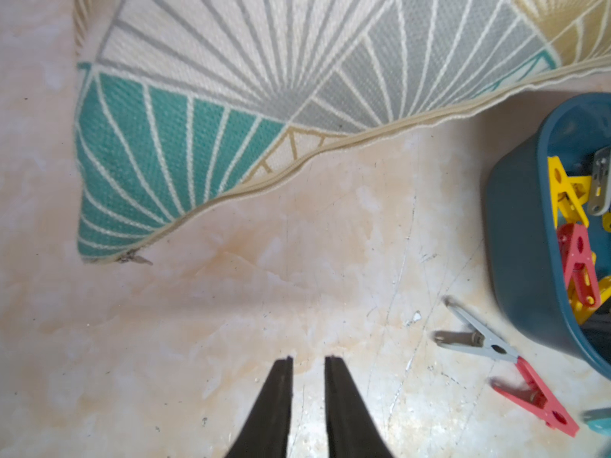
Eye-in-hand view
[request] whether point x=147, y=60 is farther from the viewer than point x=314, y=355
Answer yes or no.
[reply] no
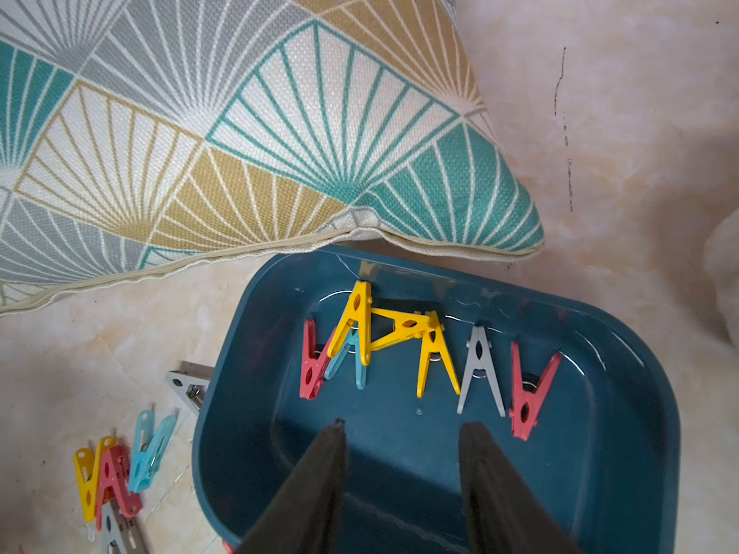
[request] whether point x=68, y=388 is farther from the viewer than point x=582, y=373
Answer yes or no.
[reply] yes
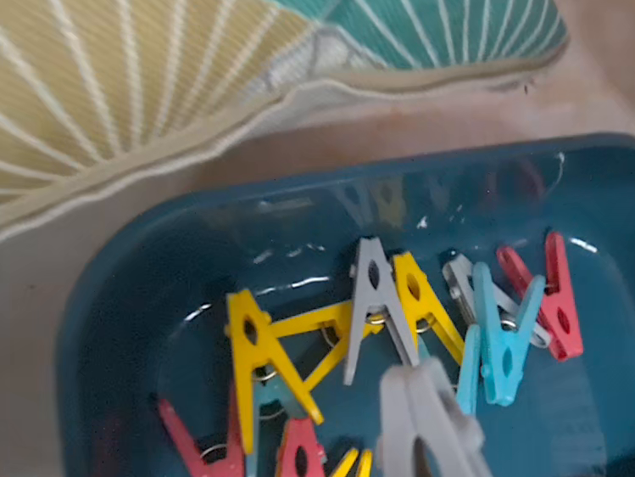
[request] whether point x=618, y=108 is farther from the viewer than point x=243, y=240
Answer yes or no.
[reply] yes
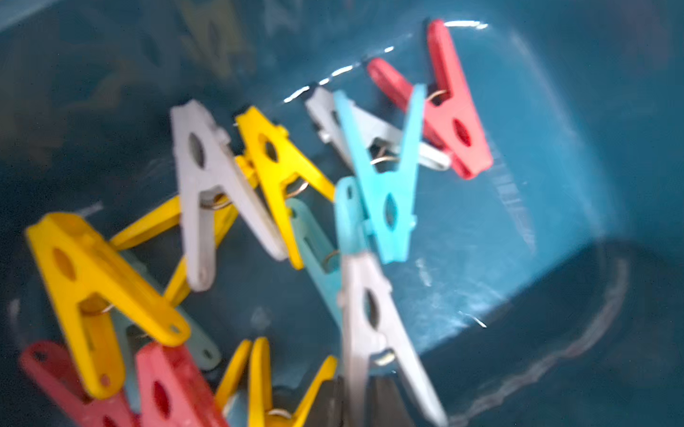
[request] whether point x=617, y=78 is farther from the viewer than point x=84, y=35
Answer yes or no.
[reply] yes
